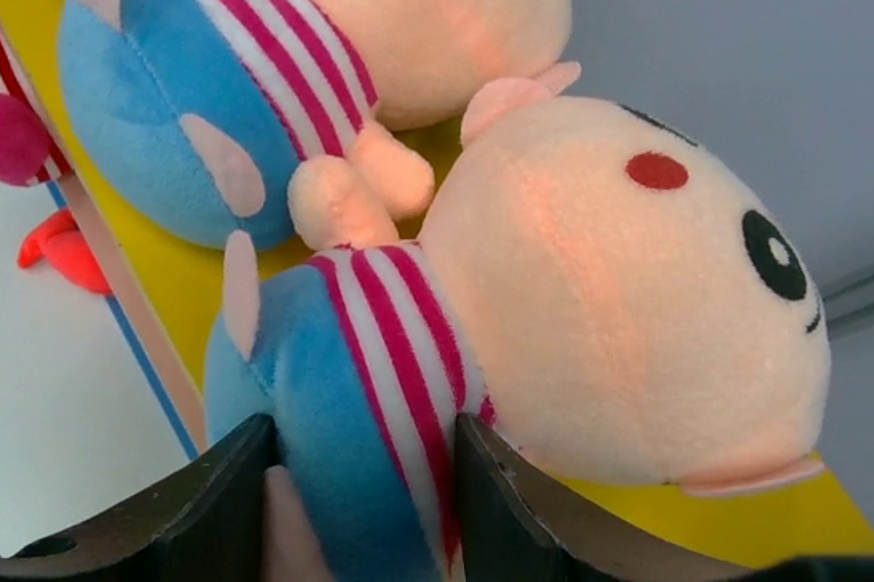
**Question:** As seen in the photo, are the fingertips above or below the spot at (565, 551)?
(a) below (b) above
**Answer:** (b)

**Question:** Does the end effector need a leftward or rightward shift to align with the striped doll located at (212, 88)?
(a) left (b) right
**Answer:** (a)

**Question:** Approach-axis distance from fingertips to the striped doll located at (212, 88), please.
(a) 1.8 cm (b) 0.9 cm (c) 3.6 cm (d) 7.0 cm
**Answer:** (d)

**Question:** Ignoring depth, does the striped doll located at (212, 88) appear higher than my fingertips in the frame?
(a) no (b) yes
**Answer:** (b)

